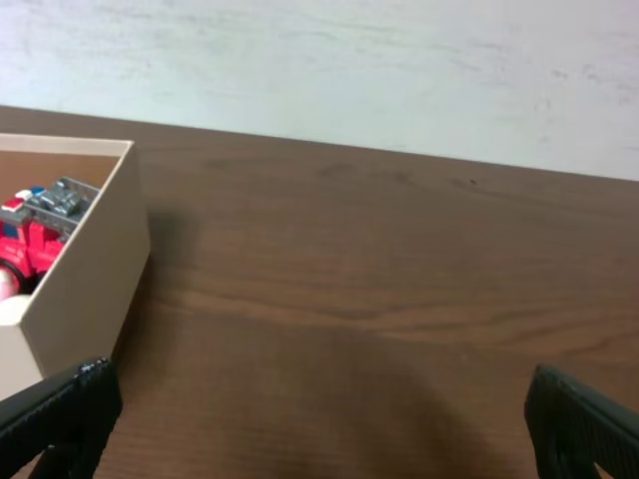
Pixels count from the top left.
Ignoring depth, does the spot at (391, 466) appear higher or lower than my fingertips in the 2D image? Lower.
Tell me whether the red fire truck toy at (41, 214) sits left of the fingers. Yes.
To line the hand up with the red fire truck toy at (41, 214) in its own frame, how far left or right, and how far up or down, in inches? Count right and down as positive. -7.1, 1.2
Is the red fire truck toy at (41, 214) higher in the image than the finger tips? Yes.
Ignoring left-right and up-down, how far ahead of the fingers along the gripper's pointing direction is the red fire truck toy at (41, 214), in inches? 7.4
